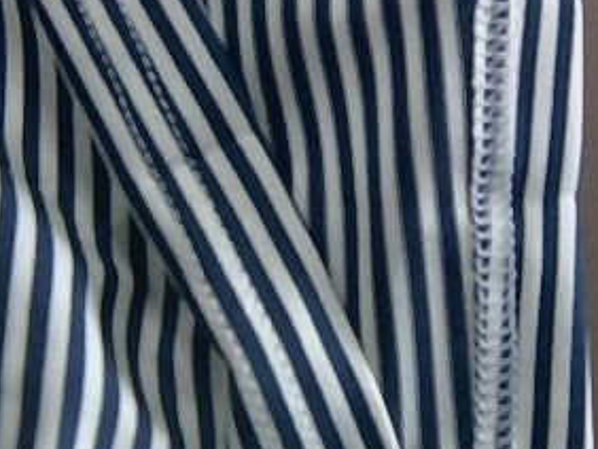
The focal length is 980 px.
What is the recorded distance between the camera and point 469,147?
163 millimetres

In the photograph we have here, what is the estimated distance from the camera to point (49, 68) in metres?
0.190

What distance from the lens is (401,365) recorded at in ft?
0.549

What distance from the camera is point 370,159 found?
16.8 cm

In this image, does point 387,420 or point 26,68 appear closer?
point 387,420

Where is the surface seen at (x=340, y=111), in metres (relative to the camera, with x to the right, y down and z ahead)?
(0.007, -0.020, 0.170)

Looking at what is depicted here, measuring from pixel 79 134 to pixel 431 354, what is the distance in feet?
0.249

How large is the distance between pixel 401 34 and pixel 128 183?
0.054 meters

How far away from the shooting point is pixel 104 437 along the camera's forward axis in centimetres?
16.6

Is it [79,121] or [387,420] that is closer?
[387,420]

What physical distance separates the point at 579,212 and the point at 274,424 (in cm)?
6.6

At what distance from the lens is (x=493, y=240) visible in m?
0.165

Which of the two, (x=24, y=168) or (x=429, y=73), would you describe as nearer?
(x=429, y=73)

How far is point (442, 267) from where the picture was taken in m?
0.165

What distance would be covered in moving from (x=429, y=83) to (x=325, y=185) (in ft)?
0.085

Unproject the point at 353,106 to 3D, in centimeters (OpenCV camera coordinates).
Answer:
(0.9, -2.0, 16.9)

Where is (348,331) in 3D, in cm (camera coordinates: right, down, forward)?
(0.9, 1.8, 16.9)

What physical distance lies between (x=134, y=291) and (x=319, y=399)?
0.128 ft

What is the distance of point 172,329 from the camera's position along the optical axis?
0.177m

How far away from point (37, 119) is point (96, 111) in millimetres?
16

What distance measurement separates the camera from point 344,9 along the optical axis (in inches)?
6.56
